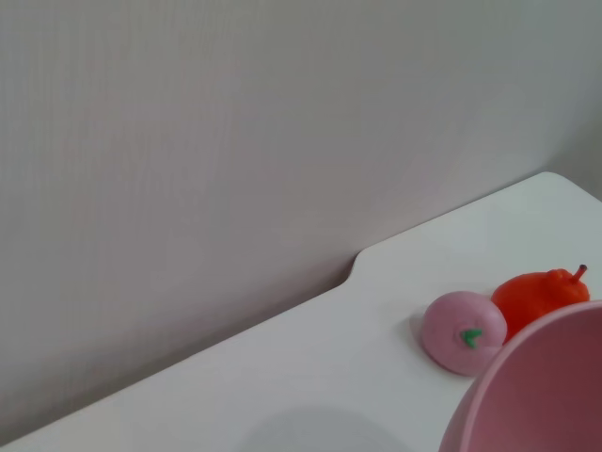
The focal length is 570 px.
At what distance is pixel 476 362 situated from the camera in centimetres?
44.0

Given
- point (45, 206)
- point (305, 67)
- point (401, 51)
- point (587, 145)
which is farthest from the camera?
point (587, 145)

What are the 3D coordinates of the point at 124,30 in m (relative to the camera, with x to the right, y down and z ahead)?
(-0.070, -0.081, 0.238)

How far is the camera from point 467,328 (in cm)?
44.1

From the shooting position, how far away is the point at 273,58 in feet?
1.00

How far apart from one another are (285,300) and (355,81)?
0.689 ft

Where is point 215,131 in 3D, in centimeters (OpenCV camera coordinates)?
(-4.2, -5.2, 31.0)

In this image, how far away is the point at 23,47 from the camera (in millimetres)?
216

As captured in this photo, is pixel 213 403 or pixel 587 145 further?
pixel 587 145

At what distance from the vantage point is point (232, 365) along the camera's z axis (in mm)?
405

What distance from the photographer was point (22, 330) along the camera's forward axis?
311mm

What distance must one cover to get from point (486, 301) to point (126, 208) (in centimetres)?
29.3

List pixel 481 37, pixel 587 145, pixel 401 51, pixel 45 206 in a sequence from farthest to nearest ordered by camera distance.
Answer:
pixel 587 145
pixel 481 37
pixel 401 51
pixel 45 206

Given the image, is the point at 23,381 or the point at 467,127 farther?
the point at 467,127

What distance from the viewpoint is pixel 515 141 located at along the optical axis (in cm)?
62.4

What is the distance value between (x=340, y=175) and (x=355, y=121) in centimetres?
4.8

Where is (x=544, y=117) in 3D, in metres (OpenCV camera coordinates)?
(0.272, -0.121, 0.632)

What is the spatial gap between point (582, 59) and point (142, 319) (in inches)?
20.23

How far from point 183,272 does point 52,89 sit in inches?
6.49

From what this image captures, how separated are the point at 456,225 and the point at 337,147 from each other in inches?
10.20

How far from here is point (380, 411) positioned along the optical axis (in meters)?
0.41

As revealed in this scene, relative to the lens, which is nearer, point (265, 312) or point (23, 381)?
point (23, 381)

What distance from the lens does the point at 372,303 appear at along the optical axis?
1.596ft
